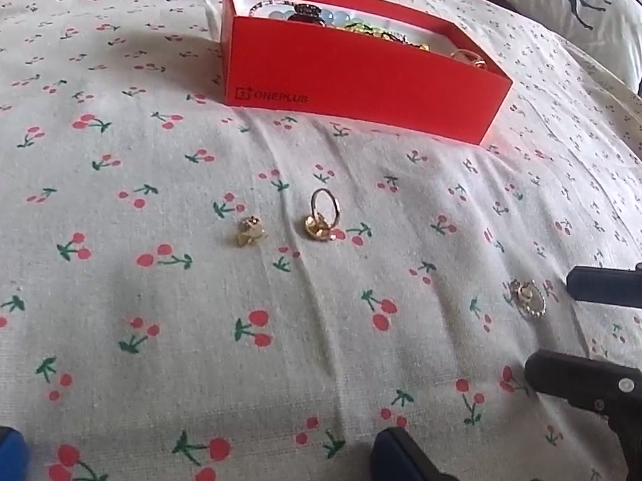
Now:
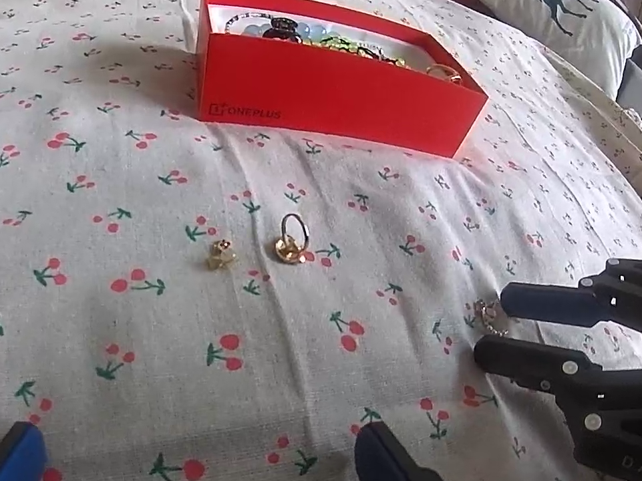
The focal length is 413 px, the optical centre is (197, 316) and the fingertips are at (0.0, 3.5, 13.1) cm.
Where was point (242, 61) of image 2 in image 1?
[267, 44]
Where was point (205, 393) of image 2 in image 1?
[233, 368]
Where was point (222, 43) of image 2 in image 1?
[246, 26]
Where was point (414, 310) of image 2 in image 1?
[448, 289]
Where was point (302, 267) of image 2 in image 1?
[333, 244]
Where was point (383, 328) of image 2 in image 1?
[416, 307]
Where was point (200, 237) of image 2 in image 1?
[228, 214]
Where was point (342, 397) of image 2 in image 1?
[373, 378]
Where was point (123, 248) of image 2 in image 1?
[149, 224]
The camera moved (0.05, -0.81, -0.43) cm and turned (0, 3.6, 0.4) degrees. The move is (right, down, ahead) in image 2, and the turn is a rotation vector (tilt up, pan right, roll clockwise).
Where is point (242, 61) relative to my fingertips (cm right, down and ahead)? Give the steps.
In image 1: (267, 44)
Lens distortion: too large to triangulate
Depth ≈ 17.8 cm
Right of the camera ≈ 2.3 cm
Down from the camera ≈ -12.8 cm
Offset = (right, down, depth) - fingertips = (2.3, -12.8, 17.8) - (0.0, 3.5, 13.1) = (2.3, -16.3, 4.7) cm
Is that point where the fingertips would close? no
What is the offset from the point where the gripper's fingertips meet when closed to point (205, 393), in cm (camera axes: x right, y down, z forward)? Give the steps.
In image 1: (233, 368)
Lens distortion: small
With the camera's turn undone = (233, 368) rotated by (0, -3.6, -0.4) degrees = (207, 368)
Disparity in y = 368 - 393 = -25 px
Pixels from centre = 368 - 316 = 52 px
Depth = (focal length * move down - pixels from centre * move ahead) / disparity = (413 * (-0.81) - 52 * (-0.43)) / (-25) = (-334.53 - (-22.36)) / (-25) = -312.17 / (-25) = 12.5 cm
Right of the camera = (x - centre x) * depth / focal length = (205 - 197) * 12.5 / 413 = 0.2 cm
Down from the camera = (y - centre y) * depth / focal length = (393 - 316) * 12.5 / 413 = 2.3 cm
Offset = (right, down, depth) - fingertips = (0.2, 2.3, 12.5) - (0.0, 3.5, 13.1) = (0.2, -1.2, -0.6) cm
Is that point where the fingertips would close? maybe
